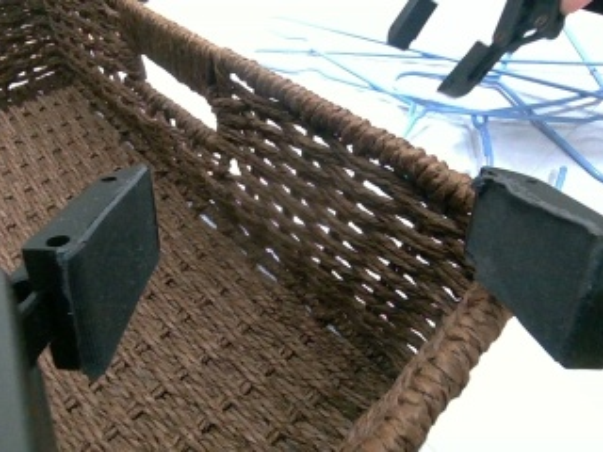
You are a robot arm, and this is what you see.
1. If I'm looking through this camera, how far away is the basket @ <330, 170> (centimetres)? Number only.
16.0
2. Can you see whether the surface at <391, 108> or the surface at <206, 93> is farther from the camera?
surface at <391, 108>
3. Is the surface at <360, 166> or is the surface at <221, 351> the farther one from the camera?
surface at <221, 351>
